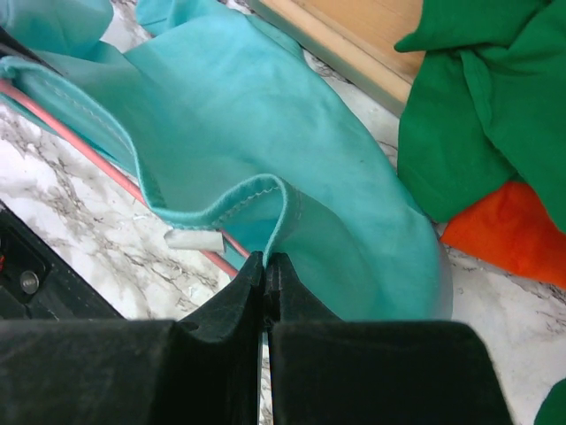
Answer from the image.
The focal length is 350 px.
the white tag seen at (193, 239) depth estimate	144 millimetres.
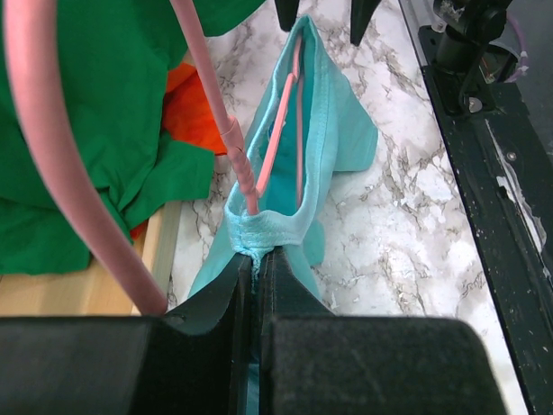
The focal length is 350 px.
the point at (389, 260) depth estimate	420 millimetres.
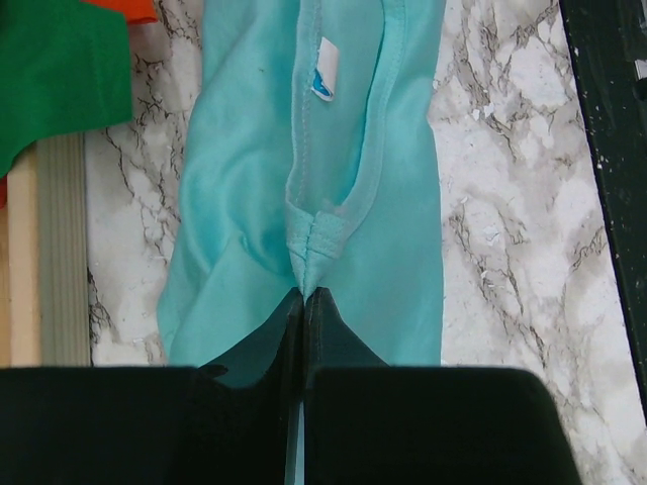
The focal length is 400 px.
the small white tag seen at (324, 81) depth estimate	218 millimetres.
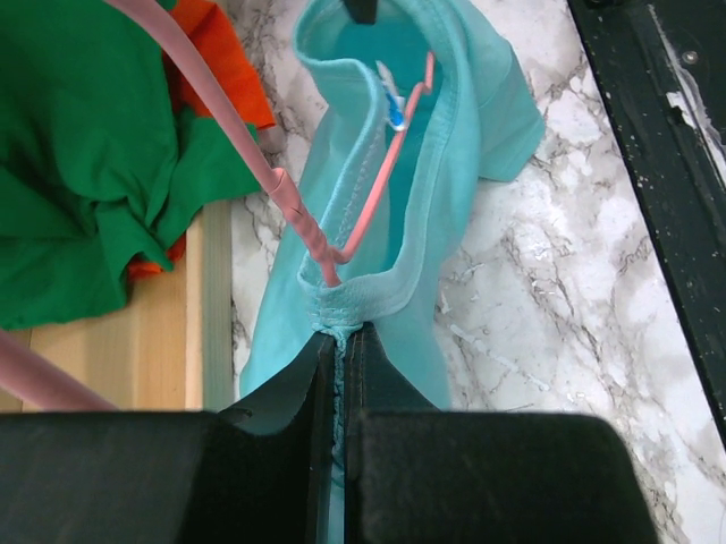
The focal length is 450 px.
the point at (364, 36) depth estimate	211 millimetres.
